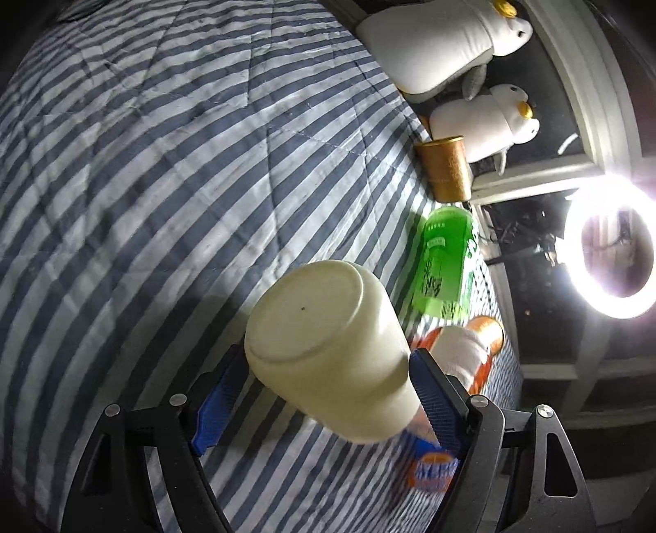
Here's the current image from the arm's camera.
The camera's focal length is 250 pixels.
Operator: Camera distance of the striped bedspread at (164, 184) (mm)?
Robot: Approximately 111 mm
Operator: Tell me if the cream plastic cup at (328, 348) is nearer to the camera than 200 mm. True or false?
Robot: True
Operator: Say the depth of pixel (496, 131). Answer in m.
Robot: Approximately 0.288 m
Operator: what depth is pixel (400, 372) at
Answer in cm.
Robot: Approximately 11.0 cm
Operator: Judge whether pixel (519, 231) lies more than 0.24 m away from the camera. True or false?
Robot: True
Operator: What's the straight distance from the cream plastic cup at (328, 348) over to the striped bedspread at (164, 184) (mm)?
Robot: Approximately 122 mm
